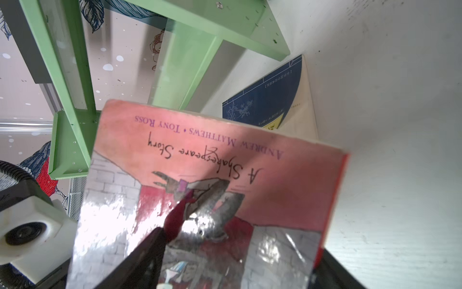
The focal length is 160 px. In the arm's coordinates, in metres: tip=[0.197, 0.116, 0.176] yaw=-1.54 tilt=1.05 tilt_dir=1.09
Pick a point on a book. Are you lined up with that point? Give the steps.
Book: pixel (246, 184)
Where the gripper would land if lowered vertically: (230, 235)
Offset right in the image ≈ 0.018 m
Offset up in the image ≈ 0.032 m
Image right, in the arm's axes = (cos(yaw), sin(yaw)) = (cos(-1.54), sin(-1.54)) = (0.031, -1.000)
Image up, in the arm's axes = (-sin(yaw), cos(yaw)) = (1.000, 0.031)
Move = offset right × image right + offset up × image up = 0.018 × (0.031, -1.000) + 0.032 × (1.000, 0.031) = (0.033, -0.017) m
Target = tip + move = (0.197, 0.116) + (0.033, -0.017) = (0.230, 0.099) m
Distance to move = √(0.033² + (-0.017)²) = 0.037 m
Lined up (within 0.02 m)? 0.037 ≥ 0.02, so no
